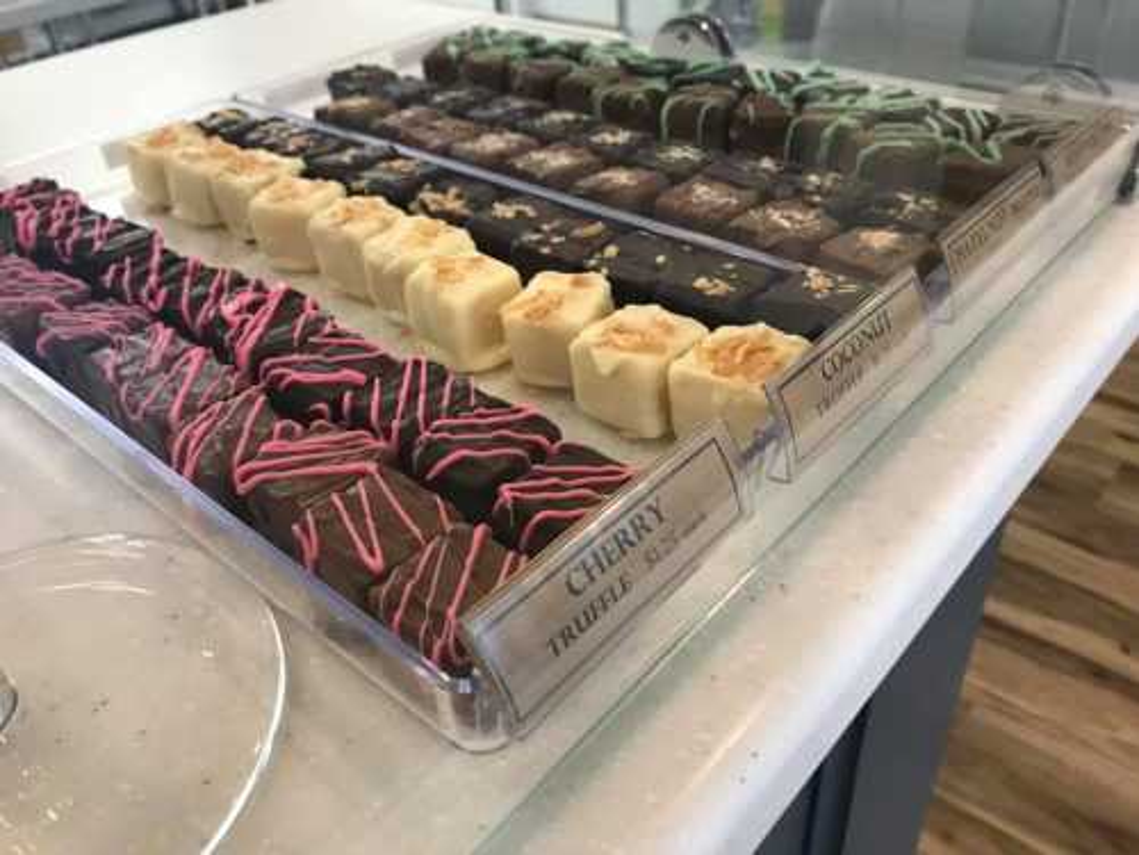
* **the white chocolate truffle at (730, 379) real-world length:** 3 centimeters
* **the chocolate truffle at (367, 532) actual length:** 3 centimeters
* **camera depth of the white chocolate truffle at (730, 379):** 35 centimeters
